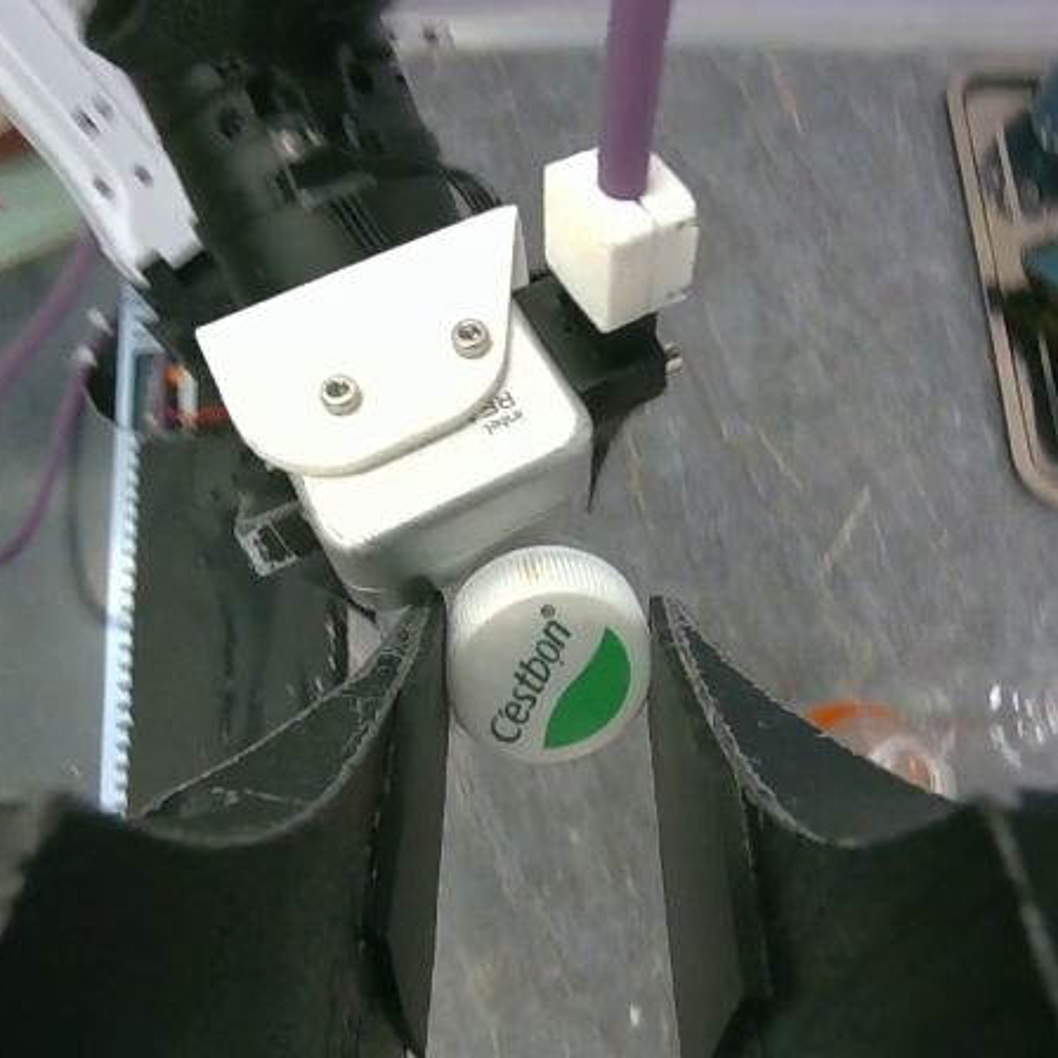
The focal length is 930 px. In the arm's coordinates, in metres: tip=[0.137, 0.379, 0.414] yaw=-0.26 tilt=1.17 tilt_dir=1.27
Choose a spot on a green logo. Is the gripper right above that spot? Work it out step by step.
Green logo: at (593, 697)
Spot straight below the gripper: (552, 621)
Error right in the picture ≈ 0.005 m
Error up in the picture ≈ -0.012 m
Picture right, in the arm's axes = (cos(yaw), sin(yaw)) = (cos(-0.26), sin(-0.26)) = (0.966, -0.257)
Picture up, in the arm's axes = (-sin(yaw), cos(yaw)) = (0.257, 0.966)
Move = error right × picture right + error up × picture up = 0.005 × (0.966, -0.257) + (-0.012) × (0.257, 0.966) = (0.002, -0.013) m
Goal = tip + move = (0.137, 0.379) + (0.002, -0.013) = (0.139, 0.366) m
Distance to move = √(0.002² + (-0.013)²) = 0.013 m
Lined up (within 0.02 m)? 0.013 < 0.02, so yes
